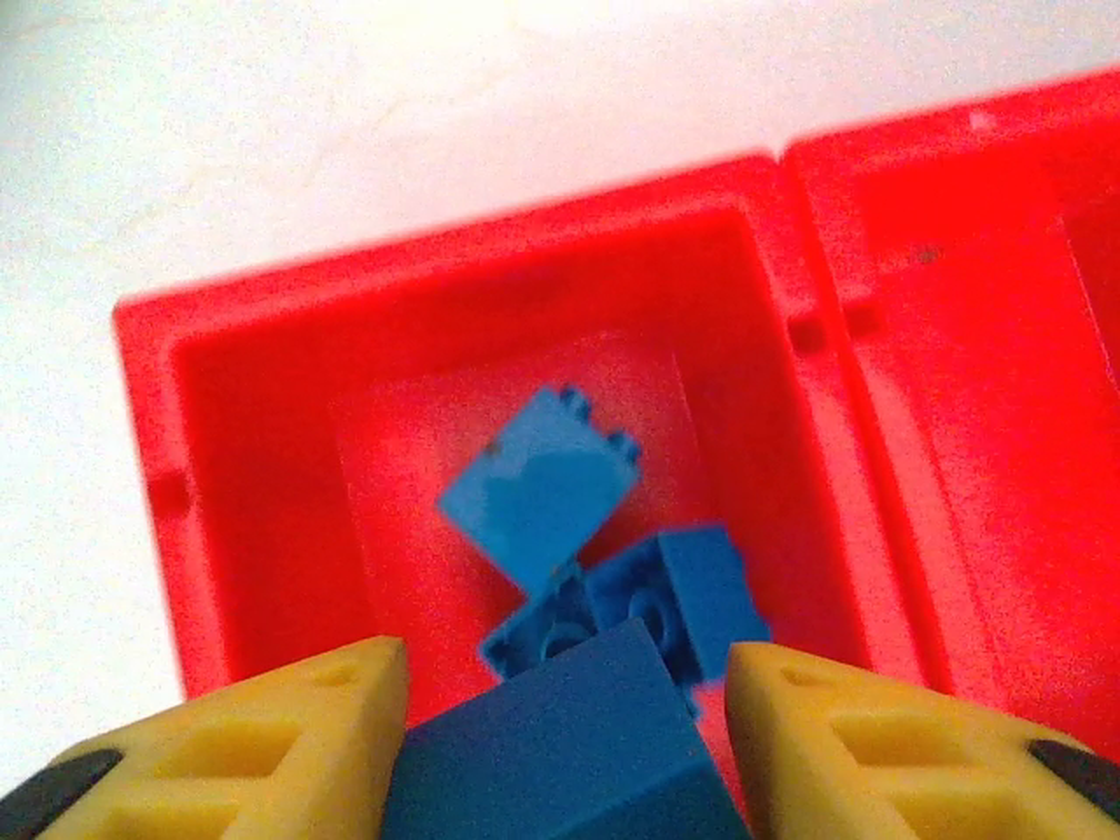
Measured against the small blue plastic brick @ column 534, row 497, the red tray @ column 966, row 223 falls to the right in the image.
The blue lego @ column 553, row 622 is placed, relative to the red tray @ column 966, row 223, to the left in this shot.
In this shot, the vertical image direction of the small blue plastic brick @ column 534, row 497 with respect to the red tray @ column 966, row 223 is down.
